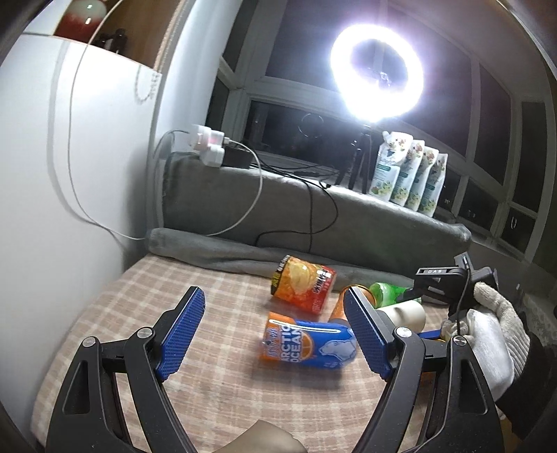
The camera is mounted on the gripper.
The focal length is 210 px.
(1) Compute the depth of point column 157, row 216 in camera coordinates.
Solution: About 42.8 cm
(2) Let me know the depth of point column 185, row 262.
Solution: About 40.2 cm
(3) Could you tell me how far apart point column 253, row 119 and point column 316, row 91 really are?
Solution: About 37.8 cm
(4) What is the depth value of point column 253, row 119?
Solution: About 105.9 cm
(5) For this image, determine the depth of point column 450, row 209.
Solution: About 115.5 cm
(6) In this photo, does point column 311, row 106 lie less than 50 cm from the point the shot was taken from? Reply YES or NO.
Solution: NO
